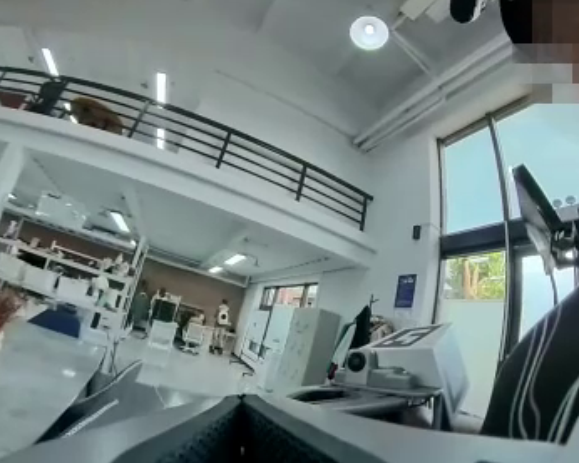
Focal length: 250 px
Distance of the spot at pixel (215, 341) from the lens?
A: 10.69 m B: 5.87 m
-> B
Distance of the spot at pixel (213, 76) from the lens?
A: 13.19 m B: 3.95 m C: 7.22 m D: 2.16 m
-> B
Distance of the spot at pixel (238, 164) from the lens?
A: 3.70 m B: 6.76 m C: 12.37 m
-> A
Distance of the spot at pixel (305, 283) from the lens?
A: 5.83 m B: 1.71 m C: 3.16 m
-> A
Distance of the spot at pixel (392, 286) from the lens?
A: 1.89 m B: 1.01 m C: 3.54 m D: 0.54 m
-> C
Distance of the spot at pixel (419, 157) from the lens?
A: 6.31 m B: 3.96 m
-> B
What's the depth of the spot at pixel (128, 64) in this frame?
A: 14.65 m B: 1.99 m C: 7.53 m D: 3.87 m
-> D
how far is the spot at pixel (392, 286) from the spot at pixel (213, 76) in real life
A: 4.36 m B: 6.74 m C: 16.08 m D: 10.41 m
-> A
